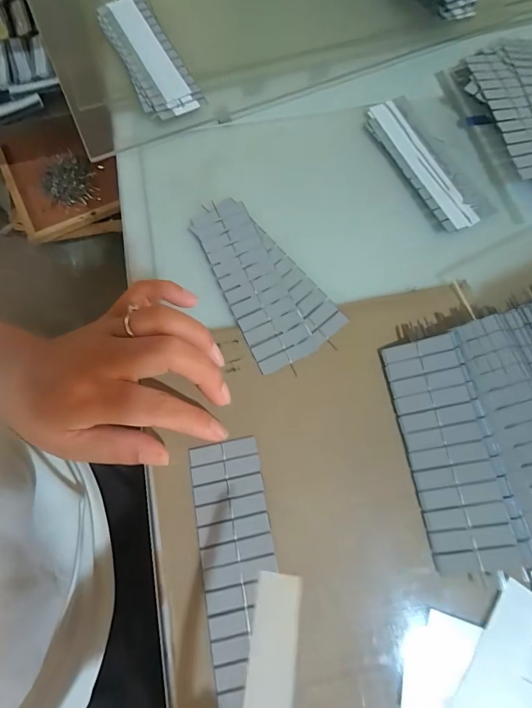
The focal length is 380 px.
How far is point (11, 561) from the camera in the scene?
0.245 metres

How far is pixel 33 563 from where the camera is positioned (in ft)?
0.877

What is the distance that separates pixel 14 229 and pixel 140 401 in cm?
106.9

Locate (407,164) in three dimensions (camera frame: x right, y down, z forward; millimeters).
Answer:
(110, -148, 287)

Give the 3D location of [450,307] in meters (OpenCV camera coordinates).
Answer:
(0.125, -0.032, 0.255)

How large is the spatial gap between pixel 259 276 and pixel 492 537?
20.2 cm

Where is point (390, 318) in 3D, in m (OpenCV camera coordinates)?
(0.083, -0.025, 0.252)

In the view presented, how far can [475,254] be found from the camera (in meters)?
0.273

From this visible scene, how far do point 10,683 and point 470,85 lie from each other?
0.511 m

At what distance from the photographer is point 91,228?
0.974 metres

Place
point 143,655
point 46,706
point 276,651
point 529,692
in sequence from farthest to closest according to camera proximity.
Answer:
1. point 143,655
2. point 46,706
3. point 529,692
4. point 276,651

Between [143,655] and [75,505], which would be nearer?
[75,505]

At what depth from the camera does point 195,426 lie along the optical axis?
209mm

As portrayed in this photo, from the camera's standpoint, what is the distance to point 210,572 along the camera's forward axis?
0.677ft

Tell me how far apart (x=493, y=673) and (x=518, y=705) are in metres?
0.015

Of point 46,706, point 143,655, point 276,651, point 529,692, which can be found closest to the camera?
point 276,651

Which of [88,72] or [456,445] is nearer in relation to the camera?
[456,445]

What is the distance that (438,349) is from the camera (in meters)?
0.231

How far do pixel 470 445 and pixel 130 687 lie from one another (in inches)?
14.53

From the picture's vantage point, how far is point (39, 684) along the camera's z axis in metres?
0.281

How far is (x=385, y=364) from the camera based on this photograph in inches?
9.41

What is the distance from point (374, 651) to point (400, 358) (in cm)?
15.8

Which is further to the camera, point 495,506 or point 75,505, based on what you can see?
point 75,505
